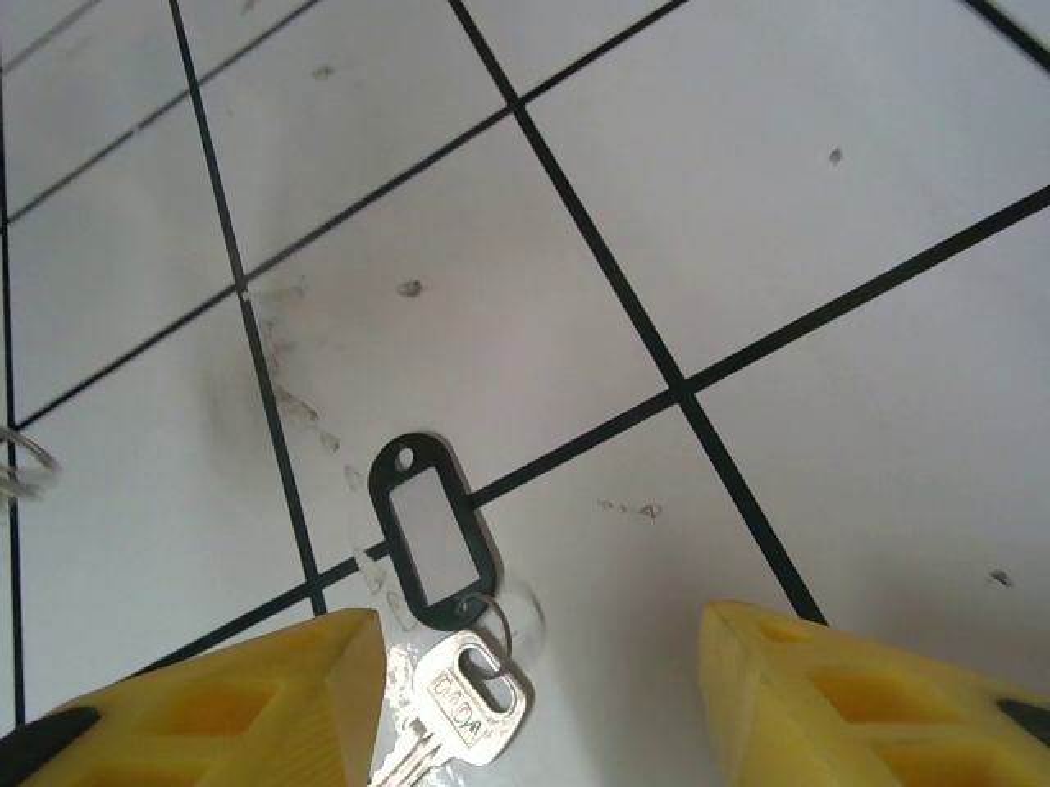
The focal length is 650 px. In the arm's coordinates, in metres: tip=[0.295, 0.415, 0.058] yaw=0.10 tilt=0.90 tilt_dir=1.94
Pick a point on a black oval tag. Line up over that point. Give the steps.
Black oval tag: at (425, 533)
Where the gripper would land: (606, 647)
Gap right in the picture ≈ -0.042 m
Gap up in the picture ≈ 0.026 m
Picture right, in the arm's axes = (cos(yaw), sin(yaw)) = (cos(0.10), sin(0.10)) = (0.995, 0.100)
Picture up, in the arm's axes = (-sin(yaw), cos(yaw)) = (-0.100, 0.995)
Move = gap right × picture right + gap up × picture up = -0.042 × (0.995, 0.100) + 0.026 × (-0.100, 0.995) = (-0.044, 0.022) m
Goal = tip + move = (0.295, 0.415) + (-0.044, 0.022) = (0.251, 0.437) m
Distance to move = √((-0.044)² + 0.022²) = 0.049 m
Already lined up (within 0.02 m)? 0.049 ≥ 0.02, so no
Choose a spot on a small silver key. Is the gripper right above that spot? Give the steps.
Small silver key: at (465, 697)
Where the gripper would land: (606, 647)
Gap right in the picture ≈ -0.031 m
Gap up in the picture ≈ -0.009 m
Picture right, in the arm's axes = (cos(yaw), sin(yaw)) = (cos(0.10), sin(0.10)) = (0.995, 0.100)
Picture up, in the arm's axes = (-sin(yaw), cos(yaw)) = (-0.100, 0.995)
Move = gap right × picture right + gap up × picture up = -0.031 × (0.995, 0.100) + (-0.009) × (-0.100, 0.995) = (-0.030, -0.012) m
Goal = tip + move = (0.295, 0.415) + (-0.030, -0.012) = (0.265, 0.403) m
Distance to move = √((-0.030)² + (-0.012)²) = 0.032 m
Lined up (within 0.02 m)? 0.032 ≥ 0.02, so no
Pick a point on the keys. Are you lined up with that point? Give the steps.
Keys: at (440, 614)
Where the gripper would land: (606, 647)
Gap right in the picture ≈ -0.037 m
Gap up in the picture ≈ 0.008 m
Picture right, in the arm's axes = (cos(yaw), sin(yaw)) = (cos(0.10), sin(0.10)) = (0.995, 0.100)
Picture up, in the arm's axes = (-sin(yaw), cos(yaw)) = (-0.100, 0.995)
Move = gap right × picture right + gap up × picture up = -0.037 × (0.995, 0.100) + 0.008 × (-0.100, 0.995) = (-0.038, 0.004) m
Goal = tip + move = (0.295, 0.415) + (-0.038, 0.004) = (0.257, 0.419) m
Distance to move = √((-0.038)² + 0.004²) = 0.038 m
Lined up (within 0.02 m)? 0.038 ≥ 0.02, so no
